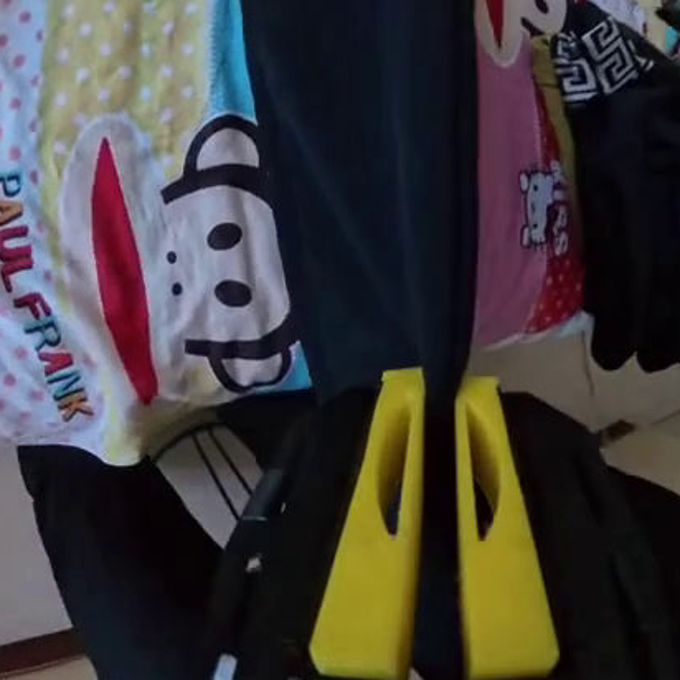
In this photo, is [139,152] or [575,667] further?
[139,152]

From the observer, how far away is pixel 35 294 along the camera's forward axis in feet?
0.71

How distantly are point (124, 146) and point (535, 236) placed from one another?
1.050 ft

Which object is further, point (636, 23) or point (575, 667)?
point (636, 23)

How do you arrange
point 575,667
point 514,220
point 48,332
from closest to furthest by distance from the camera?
point 575,667, point 48,332, point 514,220

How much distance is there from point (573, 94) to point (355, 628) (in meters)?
0.42

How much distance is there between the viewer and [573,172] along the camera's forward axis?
37.5 cm

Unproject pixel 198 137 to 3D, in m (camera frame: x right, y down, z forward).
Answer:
(-0.083, -0.113, 0.250)

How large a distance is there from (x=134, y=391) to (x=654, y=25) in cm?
67.4

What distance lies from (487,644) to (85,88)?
289 mm

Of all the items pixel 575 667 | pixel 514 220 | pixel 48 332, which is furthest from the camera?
pixel 514 220

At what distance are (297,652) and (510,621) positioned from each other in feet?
0.11

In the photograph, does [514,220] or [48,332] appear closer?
[48,332]

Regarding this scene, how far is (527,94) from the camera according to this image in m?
0.35

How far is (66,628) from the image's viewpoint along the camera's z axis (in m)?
0.72

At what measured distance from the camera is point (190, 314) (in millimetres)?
261

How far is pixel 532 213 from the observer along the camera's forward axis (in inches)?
14.50

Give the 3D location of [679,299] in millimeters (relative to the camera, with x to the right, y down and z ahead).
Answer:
(311, -45, 353)

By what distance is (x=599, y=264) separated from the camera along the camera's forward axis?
0.38 metres

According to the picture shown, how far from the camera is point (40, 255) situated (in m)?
0.22

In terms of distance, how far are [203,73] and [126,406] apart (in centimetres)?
19.0

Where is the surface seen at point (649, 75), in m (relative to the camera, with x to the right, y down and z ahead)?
(0.263, -0.253, 0.321)

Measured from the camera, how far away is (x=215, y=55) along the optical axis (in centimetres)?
24.4
